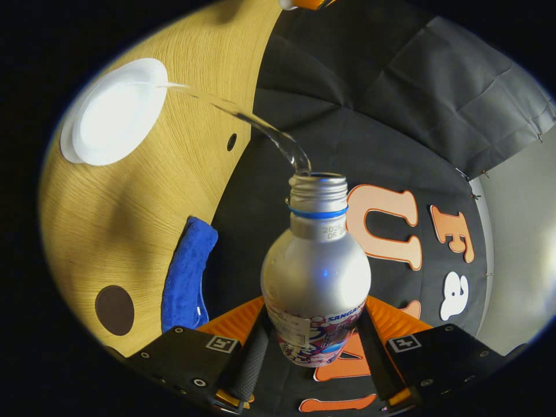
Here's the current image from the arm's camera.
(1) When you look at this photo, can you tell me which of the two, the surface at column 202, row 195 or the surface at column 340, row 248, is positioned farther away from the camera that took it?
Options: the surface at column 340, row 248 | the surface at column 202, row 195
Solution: the surface at column 202, row 195
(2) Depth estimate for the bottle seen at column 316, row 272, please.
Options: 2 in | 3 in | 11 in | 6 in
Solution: 3 in
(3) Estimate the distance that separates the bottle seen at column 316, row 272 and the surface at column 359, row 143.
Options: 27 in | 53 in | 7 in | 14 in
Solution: 27 in
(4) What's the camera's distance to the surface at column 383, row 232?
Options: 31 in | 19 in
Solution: 19 in
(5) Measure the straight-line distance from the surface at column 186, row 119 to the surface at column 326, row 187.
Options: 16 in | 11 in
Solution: 11 in
